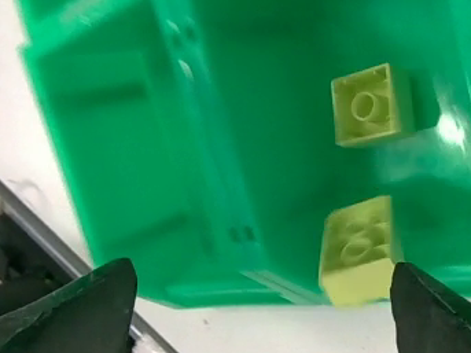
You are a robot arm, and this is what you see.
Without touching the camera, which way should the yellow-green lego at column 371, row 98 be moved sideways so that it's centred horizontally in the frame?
left
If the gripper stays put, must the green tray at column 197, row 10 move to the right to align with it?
yes
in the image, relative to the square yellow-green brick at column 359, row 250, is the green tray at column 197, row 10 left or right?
left
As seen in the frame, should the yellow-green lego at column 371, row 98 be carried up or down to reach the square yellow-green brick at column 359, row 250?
down
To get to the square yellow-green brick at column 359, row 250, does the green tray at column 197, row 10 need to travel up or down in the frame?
down
